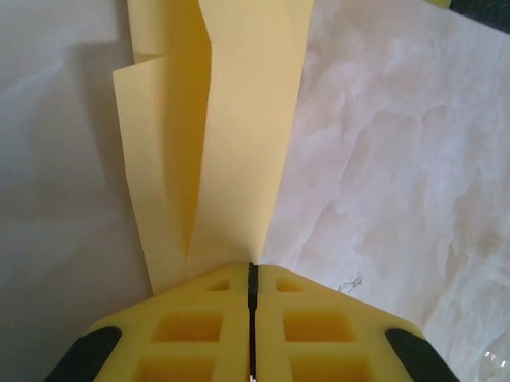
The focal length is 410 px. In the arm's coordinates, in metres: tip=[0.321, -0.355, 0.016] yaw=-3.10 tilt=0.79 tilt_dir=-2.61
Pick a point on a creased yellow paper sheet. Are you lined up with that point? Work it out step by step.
Creased yellow paper sheet: pixel (206, 107)
Going straight down, the gripper lands at: (243, 281)
Offset right in the picture: about -0.013 m
Offset up in the picture: about 0.041 m
Picture right, in the arm's axes = (cos(yaw), sin(yaw)) = (cos(-3.10), sin(-3.10)) = (-0.999, -0.042)
Picture up, in the arm's axes = (-sin(yaw), cos(yaw)) = (0.042, -0.999)
Move = offset right * picture right + offset up * picture up = -0.013 * (-0.999, -0.042) + 0.041 * (0.042, -0.999) = (0.015, -0.040) m
Target = tip + move = (0.321, -0.355) + (0.015, -0.040) = (0.336, -0.395) m
Length of the move = sqrt(0.015^2 + (-0.040)^2) = 0.043 m
Lined up (within 0.02 m)? 0.043 >= 0.02, so no
